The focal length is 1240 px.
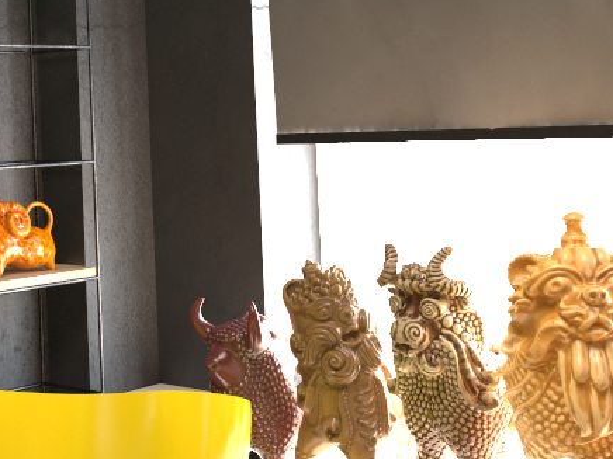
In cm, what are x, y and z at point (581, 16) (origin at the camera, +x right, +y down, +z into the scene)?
(65, -51, 299)

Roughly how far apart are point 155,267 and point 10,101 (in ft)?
2.30

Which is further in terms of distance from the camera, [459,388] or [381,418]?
[381,418]

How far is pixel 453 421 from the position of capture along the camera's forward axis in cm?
262

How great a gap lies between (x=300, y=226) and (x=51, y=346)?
2.77 ft

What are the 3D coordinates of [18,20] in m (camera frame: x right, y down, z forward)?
(-0.87, -0.63, 3.68)

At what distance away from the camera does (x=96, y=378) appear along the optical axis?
375cm

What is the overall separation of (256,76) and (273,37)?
13 cm

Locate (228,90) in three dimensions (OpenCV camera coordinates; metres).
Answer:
(-0.23, -0.41, 3.69)

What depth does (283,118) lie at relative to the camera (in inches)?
141

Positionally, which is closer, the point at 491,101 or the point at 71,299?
the point at 491,101

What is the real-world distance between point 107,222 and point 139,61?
1.71ft

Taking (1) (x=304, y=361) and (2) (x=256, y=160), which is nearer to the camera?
(1) (x=304, y=361)

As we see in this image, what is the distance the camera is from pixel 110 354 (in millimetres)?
3791

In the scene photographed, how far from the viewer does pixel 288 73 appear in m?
3.54

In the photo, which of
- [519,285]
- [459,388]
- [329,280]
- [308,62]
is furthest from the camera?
[308,62]

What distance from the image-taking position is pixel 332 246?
152 inches

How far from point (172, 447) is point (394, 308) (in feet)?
1.95

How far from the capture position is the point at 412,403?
8.82 feet

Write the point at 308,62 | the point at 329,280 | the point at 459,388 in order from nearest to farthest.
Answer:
the point at 459,388 < the point at 329,280 < the point at 308,62

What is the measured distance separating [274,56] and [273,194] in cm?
41

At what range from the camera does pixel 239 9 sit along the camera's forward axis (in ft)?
11.9

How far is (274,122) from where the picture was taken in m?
3.70
